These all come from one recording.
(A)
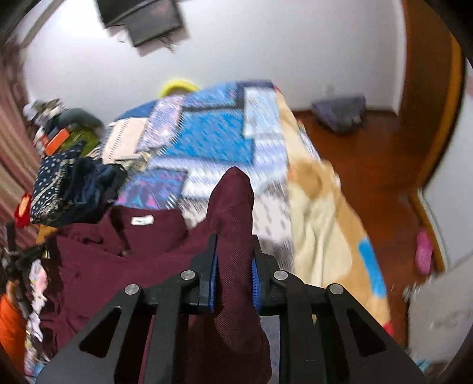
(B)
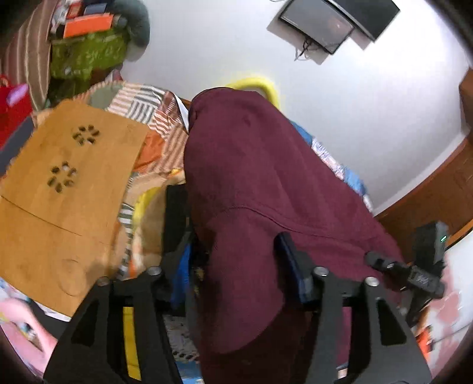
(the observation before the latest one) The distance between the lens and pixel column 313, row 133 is 121.4 cm.
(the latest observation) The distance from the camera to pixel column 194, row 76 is 104.5 cm.
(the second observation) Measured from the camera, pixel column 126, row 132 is 39.4 cm away.
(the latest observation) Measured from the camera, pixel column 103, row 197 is 28.2 cm away.
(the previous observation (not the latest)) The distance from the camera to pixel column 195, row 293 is 6.7 cm.
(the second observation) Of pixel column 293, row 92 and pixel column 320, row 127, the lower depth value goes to pixel column 293, row 92.
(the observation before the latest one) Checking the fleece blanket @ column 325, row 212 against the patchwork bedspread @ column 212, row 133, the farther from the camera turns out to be the patchwork bedspread.
